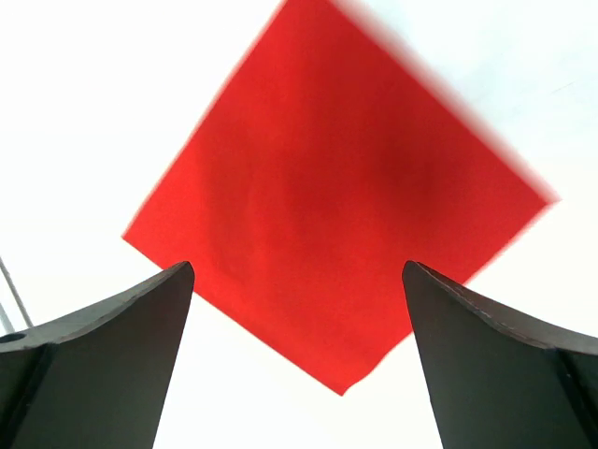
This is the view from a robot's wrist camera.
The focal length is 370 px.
Say whether the point at (439, 44) is located less than 30 centimetres from the camera that shot this.
(A) Yes (B) No
=> A
Which is the more faraway one, the point at (279, 421) or the point at (509, 144)?
(A) the point at (509, 144) (B) the point at (279, 421)
=> B
is the point at (129, 347) nearer to camera compared to the point at (81, 26)
(A) Yes (B) No
=> A
does the point at (24, 316) exceed 40 centimetres in distance from the camera
(A) No (B) Yes
=> A
depth of the point at (524, 86)
(A) 101.4 centimetres (B) 21.5 centimetres (C) 46.7 centimetres (D) 219.9 centimetres
=> B
The point at (24, 316) to the point at (509, 144), how far?
(A) 36.9 centimetres (B) 76.1 centimetres
=> A
